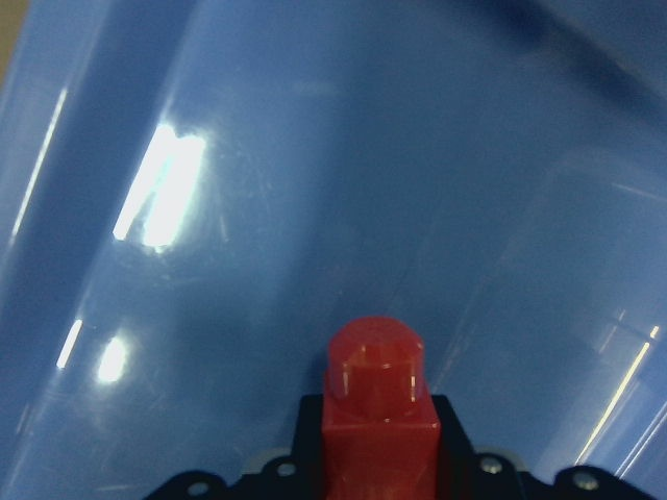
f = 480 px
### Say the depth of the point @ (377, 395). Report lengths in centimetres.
Roughly 13.0 cm

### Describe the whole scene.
The camera looks down into a glossy blue plastic container with bright light reflections on its surface. At the bottom edge, a red piece with a rounded top and a squarer base sits between black parts fitted with screws, which appear to belong to the gripper. No loose items are clearly visible on the blue surface.

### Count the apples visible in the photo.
None, zero apples.

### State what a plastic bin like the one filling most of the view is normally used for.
It is normally used for holding, storing or carrying items.

